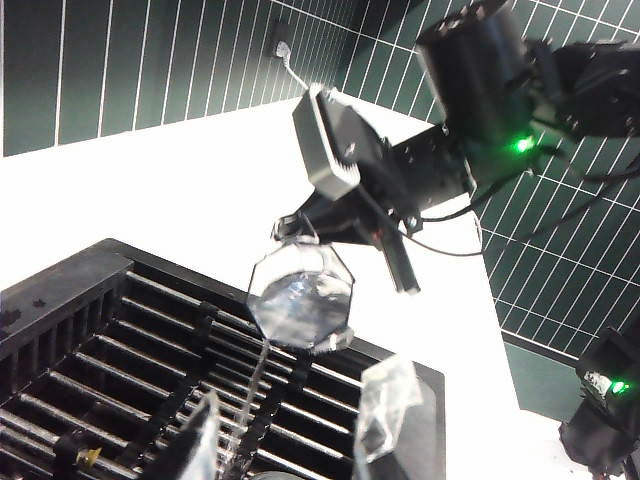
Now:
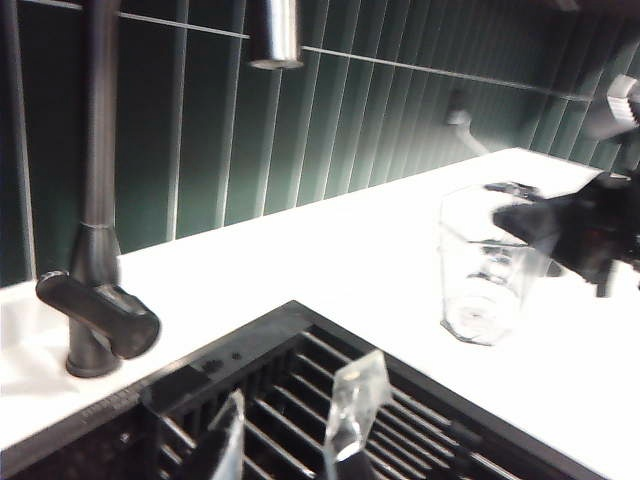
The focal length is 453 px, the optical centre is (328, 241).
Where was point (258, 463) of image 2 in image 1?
[84, 419]
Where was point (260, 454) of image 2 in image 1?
[86, 409]
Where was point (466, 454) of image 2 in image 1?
[307, 365]
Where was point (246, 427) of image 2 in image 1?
[61, 383]
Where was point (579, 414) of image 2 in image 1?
[399, 316]
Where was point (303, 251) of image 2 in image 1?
[116, 186]
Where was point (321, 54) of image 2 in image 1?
out of view
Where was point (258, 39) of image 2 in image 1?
out of view
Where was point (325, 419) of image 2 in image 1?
[159, 360]
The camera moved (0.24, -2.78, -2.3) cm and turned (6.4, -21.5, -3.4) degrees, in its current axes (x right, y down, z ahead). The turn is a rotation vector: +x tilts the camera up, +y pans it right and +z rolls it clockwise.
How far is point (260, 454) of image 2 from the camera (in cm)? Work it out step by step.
Match in image 1: (86, 409)
Lens distortion: small
Without the rotation = (86, 409) rotated by (-6.4, 21.5, 3.4) degrees = (260, 436)
Parallax in y = 436 - 454 = -18 px
Pixels from centre = 436 - 241 = 195 px
Depth = (focal length * move down - pixels from centre * move ahead) / parallax = (453 * (-2.78) - 195 * (-2.3)) / (-18) = (-1259.34 - (-448.5)) / (-18) = -810.84 / (-18) = 45.0 cm
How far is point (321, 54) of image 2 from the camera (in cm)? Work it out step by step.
Match in image 1: out of view, so can't triangulate
Estimated depth: about 64.3 cm
